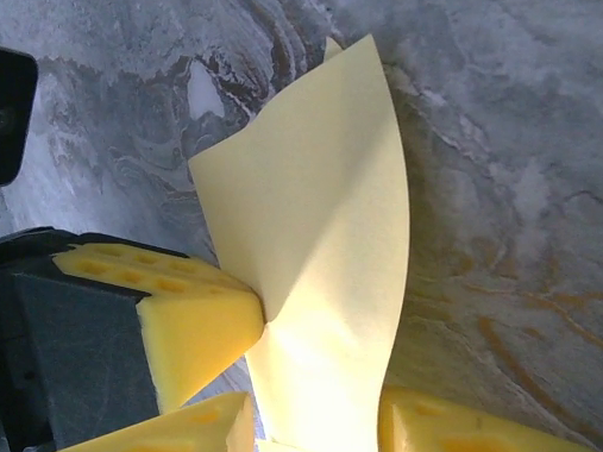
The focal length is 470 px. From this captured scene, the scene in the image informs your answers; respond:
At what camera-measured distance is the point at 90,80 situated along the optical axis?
221 mm

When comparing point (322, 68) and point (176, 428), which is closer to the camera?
point (176, 428)

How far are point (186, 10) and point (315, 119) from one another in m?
0.065

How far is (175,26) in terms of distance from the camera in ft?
0.485

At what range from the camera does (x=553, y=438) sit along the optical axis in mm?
67

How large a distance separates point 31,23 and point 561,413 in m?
0.319

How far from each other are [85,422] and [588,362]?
0.127 metres

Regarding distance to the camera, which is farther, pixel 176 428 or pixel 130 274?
pixel 130 274

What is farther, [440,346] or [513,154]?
[440,346]

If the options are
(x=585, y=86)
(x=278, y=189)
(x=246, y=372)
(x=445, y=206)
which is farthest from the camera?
(x=246, y=372)

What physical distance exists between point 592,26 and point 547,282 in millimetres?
39

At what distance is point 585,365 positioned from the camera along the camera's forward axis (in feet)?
0.244

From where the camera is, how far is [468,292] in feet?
0.291

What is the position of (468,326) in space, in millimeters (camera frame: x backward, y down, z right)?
(-91, 20, 33)

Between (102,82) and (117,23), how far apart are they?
3.6 centimetres

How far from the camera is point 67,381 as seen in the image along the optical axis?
0.129 m

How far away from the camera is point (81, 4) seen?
206mm

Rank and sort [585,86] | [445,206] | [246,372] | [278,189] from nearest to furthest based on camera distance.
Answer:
1. [585,86]
2. [445,206]
3. [278,189]
4. [246,372]

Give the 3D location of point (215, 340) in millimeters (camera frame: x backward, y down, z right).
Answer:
(-136, 34, -25)

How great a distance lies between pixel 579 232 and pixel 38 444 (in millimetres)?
155

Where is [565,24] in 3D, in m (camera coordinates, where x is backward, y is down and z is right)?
(-0.065, -0.028, 0.037)

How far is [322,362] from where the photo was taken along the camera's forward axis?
12.6cm

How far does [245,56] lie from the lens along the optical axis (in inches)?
4.88
